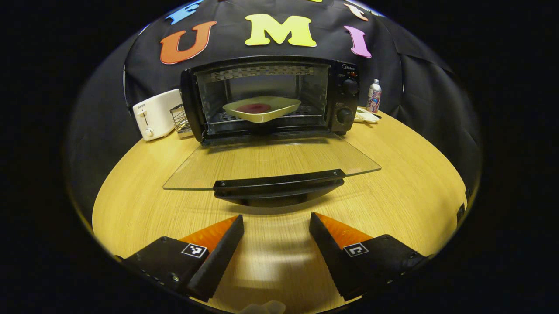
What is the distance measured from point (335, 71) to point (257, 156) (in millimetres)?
218

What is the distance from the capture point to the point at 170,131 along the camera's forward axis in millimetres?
336

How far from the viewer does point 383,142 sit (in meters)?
0.267

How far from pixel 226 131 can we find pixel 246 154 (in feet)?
0.220

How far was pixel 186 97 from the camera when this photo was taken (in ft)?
0.601

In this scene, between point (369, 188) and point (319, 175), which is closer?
point (319, 175)

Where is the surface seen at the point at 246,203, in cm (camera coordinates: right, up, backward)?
(-3.1, -4.8, -13.1)

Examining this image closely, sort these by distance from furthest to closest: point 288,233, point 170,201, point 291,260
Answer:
1. point 170,201
2. point 288,233
3. point 291,260

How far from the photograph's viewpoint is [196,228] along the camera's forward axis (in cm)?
12.1

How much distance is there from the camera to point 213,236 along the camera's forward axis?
3.56 inches

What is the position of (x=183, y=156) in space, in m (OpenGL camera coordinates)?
(-0.195, 0.010, -0.240)

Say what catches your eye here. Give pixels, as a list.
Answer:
- white toaster (155, 114)
- wire rack (178, 119)
- black electric oven (266, 96)

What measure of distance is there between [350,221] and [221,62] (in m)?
0.310

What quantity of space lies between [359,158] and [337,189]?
9.7cm

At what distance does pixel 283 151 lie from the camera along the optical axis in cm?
24.2

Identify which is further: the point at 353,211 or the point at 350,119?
the point at 350,119

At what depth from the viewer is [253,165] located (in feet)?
0.700

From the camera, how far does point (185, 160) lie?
9.00 inches
